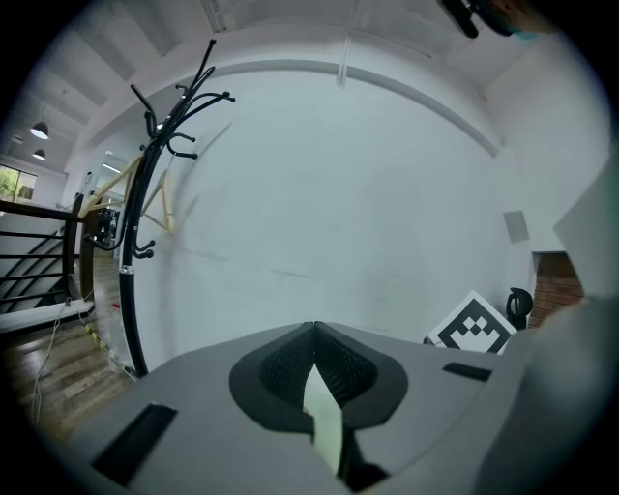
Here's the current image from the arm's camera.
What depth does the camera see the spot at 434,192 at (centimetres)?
That's 50.5 cm.
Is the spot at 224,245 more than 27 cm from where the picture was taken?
yes
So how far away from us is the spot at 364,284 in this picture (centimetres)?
The depth is 48.1 cm.
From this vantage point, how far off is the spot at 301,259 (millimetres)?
Close to 480 mm.
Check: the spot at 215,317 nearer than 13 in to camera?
no
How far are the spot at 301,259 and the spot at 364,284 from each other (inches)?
Around 9.2 in.
